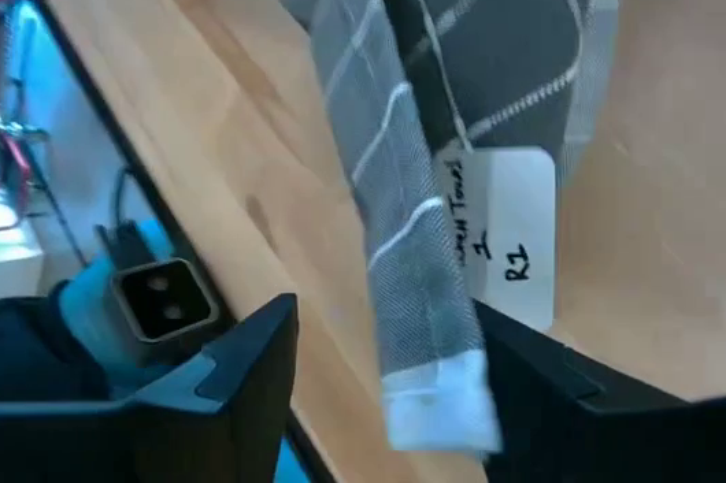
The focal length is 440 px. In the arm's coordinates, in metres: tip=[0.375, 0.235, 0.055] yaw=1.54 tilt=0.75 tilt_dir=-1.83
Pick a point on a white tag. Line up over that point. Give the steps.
White tag: pixel (495, 255)
Spot straight below the gripper: (480, 265)
Error right in the picture: about 0.010 m
Error up in the picture: about 0.007 m
Picture right, in the arm's axes = (cos(yaw), sin(yaw)) = (cos(1.54), sin(1.54)) = (0.031, 1.000)
Picture up, in the arm's axes = (-sin(yaw), cos(yaw)) = (-1.000, 0.031)
Move = error right * picture right + error up * picture up = 0.010 * (0.031, 1.000) + 0.007 * (-1.000, 0.031) = (-0.007, 0.010) m
Target = tip + move = (0.375, 0.235) + (-0.007, 0.010) = (0.368, 0.245) m
Distance to move = sqrt((-0.007)^2 + 0.010^2) = 0.012 m
Lined up before moving (within 0.02 m)? 0.012 < 0.02, so yes
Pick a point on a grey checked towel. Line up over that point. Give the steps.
Grey checked towel: pixel (447, 71)
Spot straight below the gripper: (480, 265)
Error right in the picture: about -0.003 m
Error up in the picture: about 0.062 m
Picture right, in the arm's axes = (cos(yaw), sin(yaw)) = (cos(1.54), sin(1.54)) = (0.031, 1.000)
Picture up, in the arm's axes = (-sin(yaw), cos(yaw)) = (-1.000, 0.031)
Move = error right * picture right + error up * picture up = -0.003 * (0.031, 1.000) + 0.062 * (-1.000, 0.031) = (-0.062, -0.001) m
Target = tip + move = (0.375, 0.235) + (-0.062, -0.001) = (0.313, 0.234) m
Distance to move = sqrt((-0.062)^2 + (-0.001)^2) = 0.062 m
Lined up before moving (within 0.02 m)? 0.062 >= 0.02, so no
